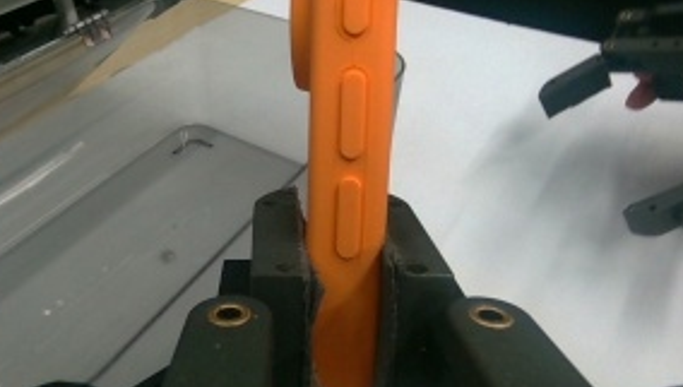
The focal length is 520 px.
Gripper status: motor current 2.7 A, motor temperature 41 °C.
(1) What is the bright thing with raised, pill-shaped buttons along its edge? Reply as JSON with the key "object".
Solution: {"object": "phone case"}
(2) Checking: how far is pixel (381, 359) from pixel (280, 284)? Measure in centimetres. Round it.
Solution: 2 cm.
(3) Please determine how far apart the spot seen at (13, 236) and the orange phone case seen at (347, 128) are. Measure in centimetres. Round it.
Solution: 29 cm.
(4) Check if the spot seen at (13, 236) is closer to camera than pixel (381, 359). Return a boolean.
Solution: False
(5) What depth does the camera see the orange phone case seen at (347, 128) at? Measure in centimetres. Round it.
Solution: 8 cm.
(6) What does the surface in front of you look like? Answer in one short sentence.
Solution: It is a plain, white, smooth surface, like a tabletop.
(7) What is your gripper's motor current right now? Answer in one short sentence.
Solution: My gripper's motor current is 2.7 A.
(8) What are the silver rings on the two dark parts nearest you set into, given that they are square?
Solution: They're round and brass-coloured, set into dark gripper parts.
